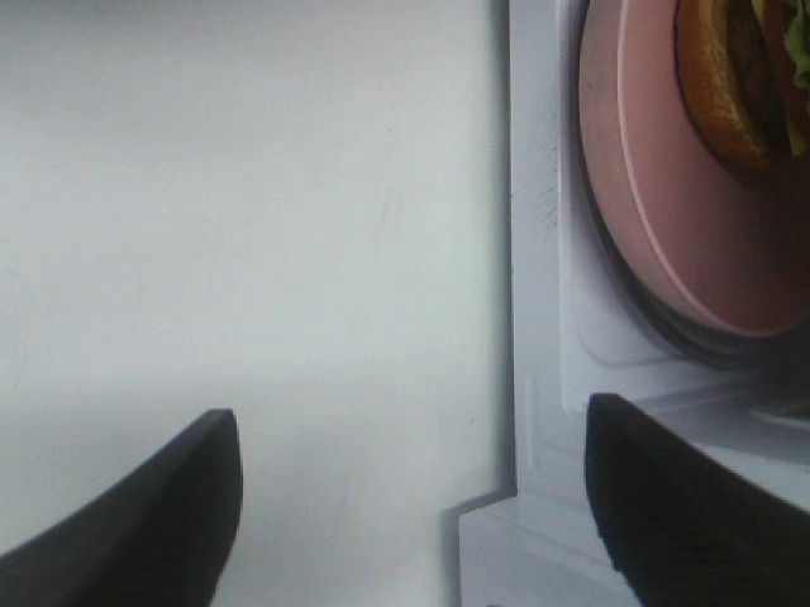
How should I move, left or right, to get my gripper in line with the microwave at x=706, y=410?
right

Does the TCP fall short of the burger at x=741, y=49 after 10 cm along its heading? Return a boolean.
true

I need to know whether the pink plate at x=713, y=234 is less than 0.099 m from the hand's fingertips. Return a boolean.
false

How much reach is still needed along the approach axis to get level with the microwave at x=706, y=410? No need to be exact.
6 in

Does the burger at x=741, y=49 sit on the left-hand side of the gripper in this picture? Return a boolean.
false

